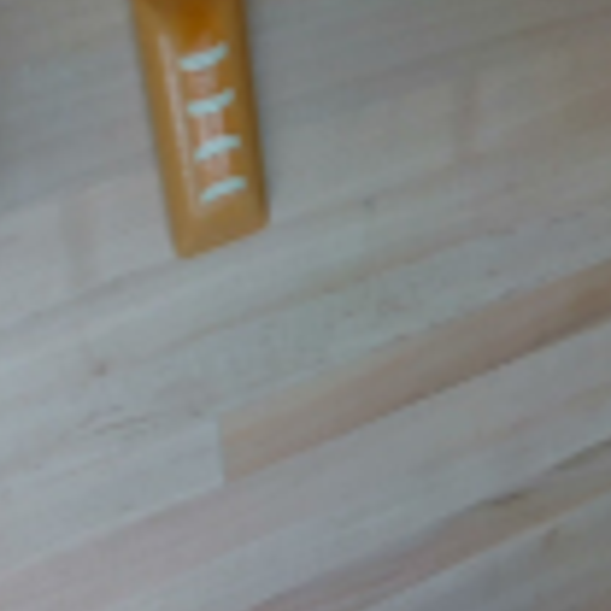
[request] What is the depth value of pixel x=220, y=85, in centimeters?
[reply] 33.0cm.
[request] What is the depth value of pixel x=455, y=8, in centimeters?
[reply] 37.6cm.
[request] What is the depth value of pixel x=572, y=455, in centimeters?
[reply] 49.7cm.
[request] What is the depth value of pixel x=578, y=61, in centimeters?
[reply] 40.7cm.
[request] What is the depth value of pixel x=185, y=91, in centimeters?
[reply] 32.6cm.
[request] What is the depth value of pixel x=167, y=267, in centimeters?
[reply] 36.9cm.
